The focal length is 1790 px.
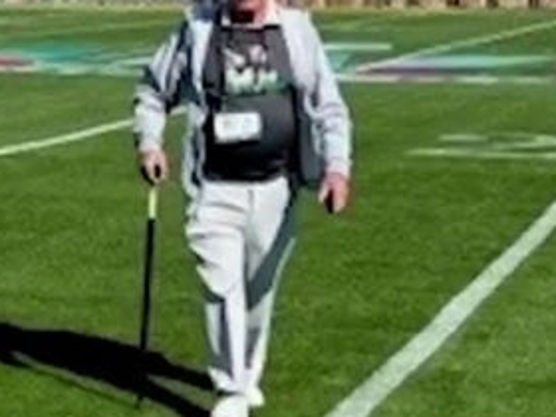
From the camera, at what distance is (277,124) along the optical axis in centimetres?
618

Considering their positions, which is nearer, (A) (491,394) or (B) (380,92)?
(A) (491,394)

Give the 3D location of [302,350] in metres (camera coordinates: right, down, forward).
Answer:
(0.10, 0.59, 7.43)

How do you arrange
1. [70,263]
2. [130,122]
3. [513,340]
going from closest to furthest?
[513,340] → [70,263] → [130,122]

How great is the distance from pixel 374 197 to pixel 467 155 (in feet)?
8.05

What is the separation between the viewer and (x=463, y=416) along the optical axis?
21.3 ft

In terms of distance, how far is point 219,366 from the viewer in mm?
6351

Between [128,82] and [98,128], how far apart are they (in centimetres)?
535

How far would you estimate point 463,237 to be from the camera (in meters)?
10.2

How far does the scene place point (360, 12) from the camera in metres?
43.3

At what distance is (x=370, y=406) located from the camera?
6568 mm

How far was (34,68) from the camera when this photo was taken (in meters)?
23.4

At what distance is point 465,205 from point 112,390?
194 inches

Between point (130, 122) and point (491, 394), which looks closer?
point (491, 394)

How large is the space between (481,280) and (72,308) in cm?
206

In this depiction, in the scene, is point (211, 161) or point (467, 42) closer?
point (211, 161)

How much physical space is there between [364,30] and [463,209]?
2314cm

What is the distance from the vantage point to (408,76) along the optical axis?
2206 cm

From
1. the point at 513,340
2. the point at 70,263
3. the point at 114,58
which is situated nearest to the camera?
the point at 513,340

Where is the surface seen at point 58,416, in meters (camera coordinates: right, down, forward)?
(-0.79, 0.75, 6.43)

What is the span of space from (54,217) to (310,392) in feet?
14.2

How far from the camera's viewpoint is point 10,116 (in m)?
16.9

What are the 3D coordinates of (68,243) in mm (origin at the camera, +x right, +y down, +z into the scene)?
(-1170, 195, 9944)
